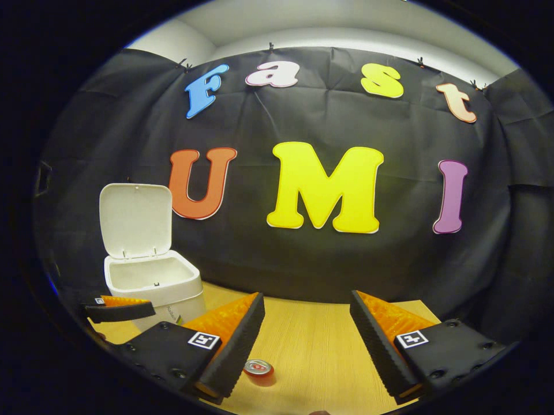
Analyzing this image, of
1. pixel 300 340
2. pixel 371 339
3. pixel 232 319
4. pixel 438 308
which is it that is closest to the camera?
pixel 371 339

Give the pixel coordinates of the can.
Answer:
[259,370]

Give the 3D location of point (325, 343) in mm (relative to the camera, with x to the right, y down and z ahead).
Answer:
(118, 452, 387)

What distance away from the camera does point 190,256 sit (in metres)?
0.71

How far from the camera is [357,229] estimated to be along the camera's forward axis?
1.778ft

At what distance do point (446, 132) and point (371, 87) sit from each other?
389 mm

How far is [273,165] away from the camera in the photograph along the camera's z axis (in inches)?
24.16

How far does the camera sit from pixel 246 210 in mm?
637

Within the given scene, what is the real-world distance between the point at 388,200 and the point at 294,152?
0.36 m

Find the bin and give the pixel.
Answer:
[154,282]

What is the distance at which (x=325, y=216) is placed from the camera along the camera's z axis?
56.6 cm

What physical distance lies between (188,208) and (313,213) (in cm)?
51.0

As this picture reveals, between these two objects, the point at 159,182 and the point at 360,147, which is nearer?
the point at 360,147

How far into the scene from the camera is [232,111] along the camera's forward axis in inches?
26.87

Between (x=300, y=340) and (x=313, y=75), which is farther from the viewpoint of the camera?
(x=313, y=75)

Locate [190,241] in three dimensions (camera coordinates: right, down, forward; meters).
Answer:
(-0.371, 0.154, 0.710)

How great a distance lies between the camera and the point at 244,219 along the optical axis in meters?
0.64

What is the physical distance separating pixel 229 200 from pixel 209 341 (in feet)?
2.02

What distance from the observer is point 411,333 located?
0.05 meters
